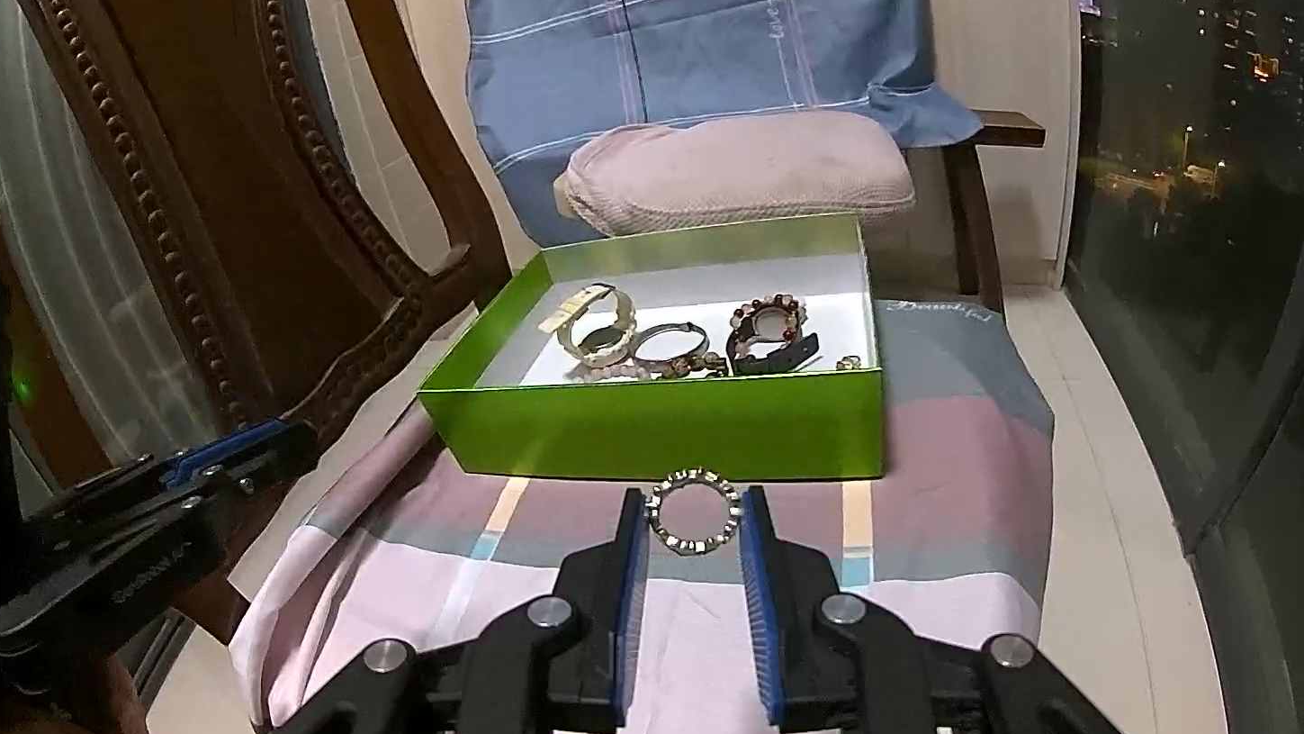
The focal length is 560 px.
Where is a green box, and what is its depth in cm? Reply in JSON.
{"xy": [808, 424], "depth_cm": 27.0}
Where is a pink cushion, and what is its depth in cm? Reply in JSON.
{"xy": [634, 180], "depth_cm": 55.4}
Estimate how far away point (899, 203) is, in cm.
47.7
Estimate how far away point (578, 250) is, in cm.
46.3
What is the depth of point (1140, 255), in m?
0.773
